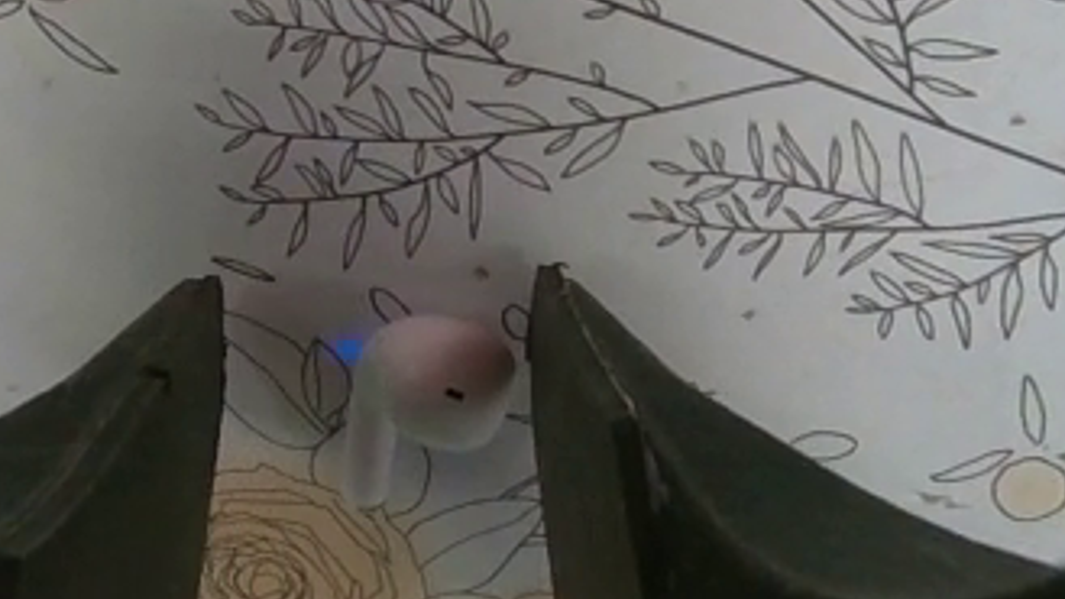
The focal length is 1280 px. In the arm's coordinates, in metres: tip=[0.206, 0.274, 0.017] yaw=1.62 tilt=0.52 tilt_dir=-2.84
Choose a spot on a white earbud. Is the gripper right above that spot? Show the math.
White earbud: pixel (435, 373)
Where the gripper would land: (384, 290)
Offset right in the image ~ 0.006 m
Offset up in the image ~ -0.010 m
Image right, in the arm's axes = (cos(yaw), sin(yaw)) = (cos(1.62), sin(1.62)) = (-0.049, 0.999)
Image up, in the arm's axes = (-sin(yaw), cos(yaw)) = (-0.999, -0.049)
Move = offset right * image right + offset up * image up = 0.006 * (-0.049, 0.999) + (-0.010) * (-0.999, -0.049) = (0.010, 0.006) m
New position = tip + move = (0.206, 0.274) + (0.010, 0.006) = (0.216, 0.280) m
Length of the move = sqrt(0.010**2 + 0.006**2) = 0.012 m
Lined up (within 0.02 m)? 0.012 < 0.02, so yes
